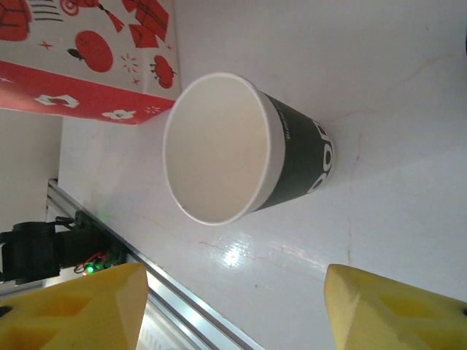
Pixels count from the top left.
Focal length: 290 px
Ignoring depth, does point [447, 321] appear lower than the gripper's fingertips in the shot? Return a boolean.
True
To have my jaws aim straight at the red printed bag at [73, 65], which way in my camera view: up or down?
up
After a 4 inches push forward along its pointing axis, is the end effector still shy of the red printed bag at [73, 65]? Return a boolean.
True
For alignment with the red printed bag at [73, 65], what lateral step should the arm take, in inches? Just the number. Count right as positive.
-5.9
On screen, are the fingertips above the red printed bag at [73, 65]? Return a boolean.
False
